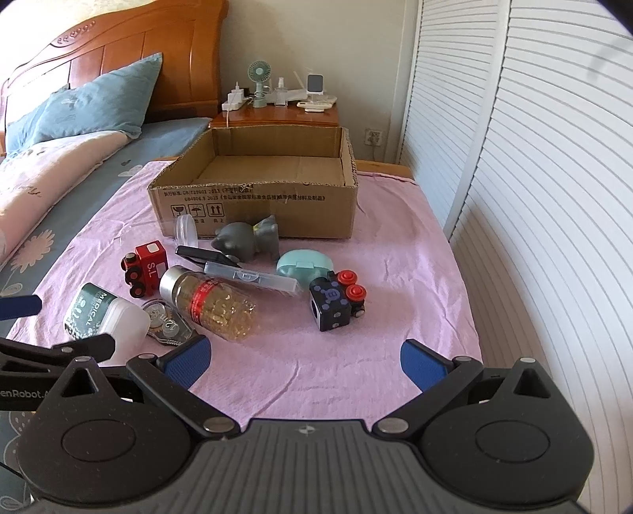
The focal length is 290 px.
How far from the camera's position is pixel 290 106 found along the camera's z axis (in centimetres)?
107.7

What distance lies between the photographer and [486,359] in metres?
0.502

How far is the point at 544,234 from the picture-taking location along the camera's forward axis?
0.353 m

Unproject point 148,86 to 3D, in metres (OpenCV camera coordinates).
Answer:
(-0.654, -0.752, 0.894)

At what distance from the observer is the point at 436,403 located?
62 mm

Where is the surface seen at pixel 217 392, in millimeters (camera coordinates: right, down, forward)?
(-75, 99, 220)

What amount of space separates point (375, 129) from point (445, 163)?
24.22 inches

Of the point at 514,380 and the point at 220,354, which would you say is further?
the point at 220,354

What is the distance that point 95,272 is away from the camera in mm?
315

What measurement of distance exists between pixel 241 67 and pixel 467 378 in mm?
1427

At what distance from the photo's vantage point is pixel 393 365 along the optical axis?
243 mm

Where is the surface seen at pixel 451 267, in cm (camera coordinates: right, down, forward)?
(17.4, -0.4, 33.0)

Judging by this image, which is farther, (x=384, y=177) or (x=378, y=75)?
(x=378, y=75)

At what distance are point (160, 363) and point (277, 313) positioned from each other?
0.197 metres

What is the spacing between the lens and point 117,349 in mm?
208

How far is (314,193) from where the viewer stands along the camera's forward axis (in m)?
0.313

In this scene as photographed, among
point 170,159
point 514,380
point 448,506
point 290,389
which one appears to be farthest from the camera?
point 170,159

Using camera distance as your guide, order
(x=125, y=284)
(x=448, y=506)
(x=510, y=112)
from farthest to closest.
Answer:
1. (x=510, y=112)
2. (x=125, y=284)
3. (x=448, y=506)

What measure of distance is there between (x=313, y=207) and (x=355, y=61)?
1164 millimetres

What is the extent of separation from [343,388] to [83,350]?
19.4 cm

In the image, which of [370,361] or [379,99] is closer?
[370,361]

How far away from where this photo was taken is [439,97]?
2.642 ft

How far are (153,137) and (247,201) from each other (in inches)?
34.46
